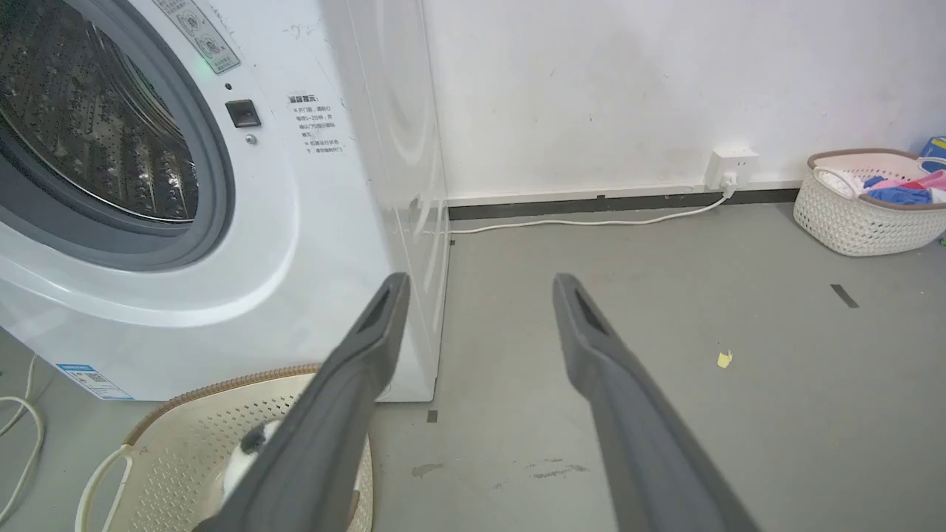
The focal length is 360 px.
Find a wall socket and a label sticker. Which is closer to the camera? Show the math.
Wall socket: pixel (734, 159), depth: about 82.8 cm
Label sticker: pixel (80, 372), depth: about 55.2 cm
Comparison: 55.2 < 82.8
Closer to the camera: label sticker
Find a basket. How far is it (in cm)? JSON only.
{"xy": [865, 226], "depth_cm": 70.6}
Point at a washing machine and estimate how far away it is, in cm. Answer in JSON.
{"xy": [225, 191], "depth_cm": 34.8}
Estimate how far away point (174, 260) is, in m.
0.410
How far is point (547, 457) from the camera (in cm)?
52.2
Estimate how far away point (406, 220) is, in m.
0.448
